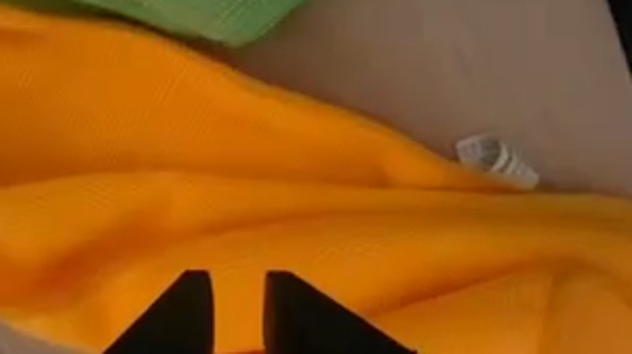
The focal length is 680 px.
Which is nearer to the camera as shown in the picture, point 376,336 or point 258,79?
point 376,336

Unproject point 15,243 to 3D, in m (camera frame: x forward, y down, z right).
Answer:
(0.211, 0.022, -0.099)

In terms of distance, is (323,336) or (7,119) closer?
(323,336)

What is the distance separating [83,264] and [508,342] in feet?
0.44

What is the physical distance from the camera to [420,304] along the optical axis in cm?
22.0

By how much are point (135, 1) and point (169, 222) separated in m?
0.07

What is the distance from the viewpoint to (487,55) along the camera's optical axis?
0.25m

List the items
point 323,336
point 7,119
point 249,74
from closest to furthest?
point 323,336 < point 7,119 < point 249,74

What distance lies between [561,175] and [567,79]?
0.03 meters

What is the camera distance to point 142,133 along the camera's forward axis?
0.23 metres

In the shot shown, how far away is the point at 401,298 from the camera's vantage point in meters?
0.22

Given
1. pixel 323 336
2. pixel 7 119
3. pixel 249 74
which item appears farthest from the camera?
pixel 249 74

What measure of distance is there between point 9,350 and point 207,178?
0.345 ft

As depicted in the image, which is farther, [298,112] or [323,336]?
[298,112]

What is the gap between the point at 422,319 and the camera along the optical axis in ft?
0.71

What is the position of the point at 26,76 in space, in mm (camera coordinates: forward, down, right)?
(212, -33, -95)

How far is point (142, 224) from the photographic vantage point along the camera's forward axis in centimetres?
22.4

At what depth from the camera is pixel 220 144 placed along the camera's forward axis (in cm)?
23.0

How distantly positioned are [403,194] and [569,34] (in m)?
0.08

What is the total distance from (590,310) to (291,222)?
0.297 ft

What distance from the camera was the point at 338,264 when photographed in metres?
0.22

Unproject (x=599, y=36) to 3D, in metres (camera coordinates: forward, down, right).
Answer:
(0.250, -0.047, 0.093)

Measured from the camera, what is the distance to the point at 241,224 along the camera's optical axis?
0.743 ft
